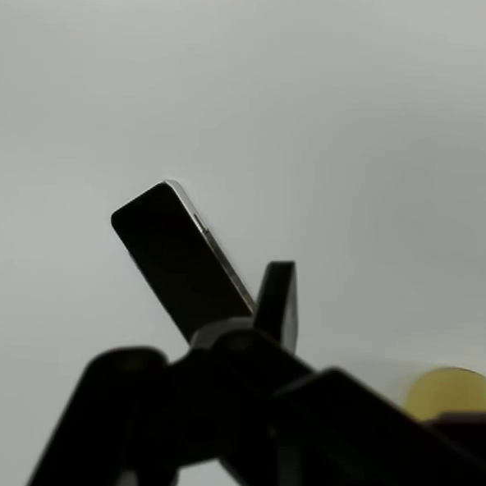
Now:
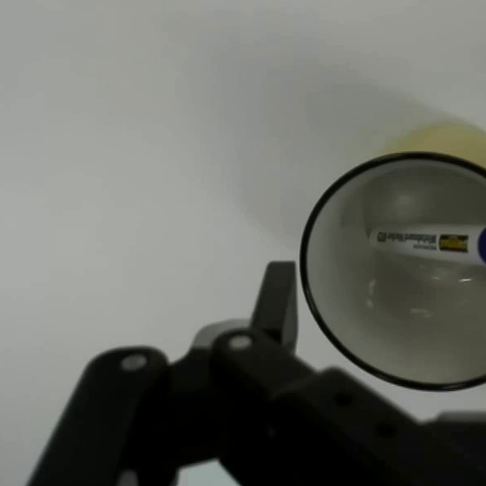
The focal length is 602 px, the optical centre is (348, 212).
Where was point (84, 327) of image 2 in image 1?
out of view
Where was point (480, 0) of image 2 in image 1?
[429, 304]
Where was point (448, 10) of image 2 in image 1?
[414, 313]
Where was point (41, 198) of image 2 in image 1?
[209, 480]
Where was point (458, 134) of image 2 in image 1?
[445, 374]
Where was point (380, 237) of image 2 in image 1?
hidden
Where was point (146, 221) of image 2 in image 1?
hidden
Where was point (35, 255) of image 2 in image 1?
out of view
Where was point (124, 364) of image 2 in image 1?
on the gripper
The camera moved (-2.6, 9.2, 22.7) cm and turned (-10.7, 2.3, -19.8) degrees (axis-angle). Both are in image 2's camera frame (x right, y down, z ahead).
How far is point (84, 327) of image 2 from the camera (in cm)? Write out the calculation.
Same point in image 1: out of view, so can't triangulate
Estimated depth ≈ 40.2 cm
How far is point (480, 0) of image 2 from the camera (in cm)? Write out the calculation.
Same point in image 1: (429, 304)
Lens distortion: small
With the camera's turn undone = (429, 304) rotated by (10.7, -2.3, 19.8) degrees = (388, 210)
Parallax in y = 210 − 0 = 210 px
Pixels from centre = 210 − 212 = -2 px
Depth = (focal length × move down − pixels from centre × move ahead) / parallax = (602 × 9.2 − (-2) × 22.7) / 210 = (5538.4 − (-45.4)) / 210 = 5583.8 / 210 = 26.6 cm
